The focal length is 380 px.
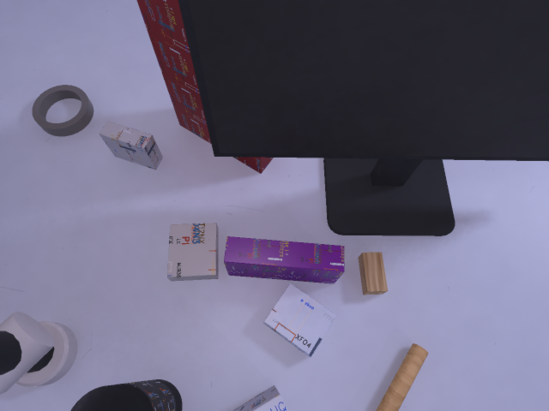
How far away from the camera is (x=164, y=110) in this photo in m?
0.729

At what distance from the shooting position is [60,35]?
798 millimetres

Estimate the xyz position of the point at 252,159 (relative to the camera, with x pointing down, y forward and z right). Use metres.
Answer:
(-0.080, 0.651, -0.038)

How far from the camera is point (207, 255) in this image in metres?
0.588

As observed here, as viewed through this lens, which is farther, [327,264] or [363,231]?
[363,231]

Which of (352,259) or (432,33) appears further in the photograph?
(352,259)

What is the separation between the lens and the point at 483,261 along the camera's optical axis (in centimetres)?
62.7

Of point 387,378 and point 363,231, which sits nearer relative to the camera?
point 387,378

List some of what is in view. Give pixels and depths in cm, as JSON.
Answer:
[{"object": "box", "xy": [193, 252], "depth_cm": 59.0}]

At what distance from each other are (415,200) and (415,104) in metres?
0.255

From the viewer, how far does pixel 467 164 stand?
70.0cm

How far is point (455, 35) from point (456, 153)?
233 millimetres

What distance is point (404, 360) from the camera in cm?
54.9

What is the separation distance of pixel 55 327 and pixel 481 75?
0.632 metres

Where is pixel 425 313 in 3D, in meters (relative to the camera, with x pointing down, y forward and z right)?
(0.171, 0.591, 0.237)

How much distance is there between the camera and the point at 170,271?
577mm

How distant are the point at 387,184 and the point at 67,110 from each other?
2.031 feet

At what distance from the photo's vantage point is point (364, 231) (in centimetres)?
63.2
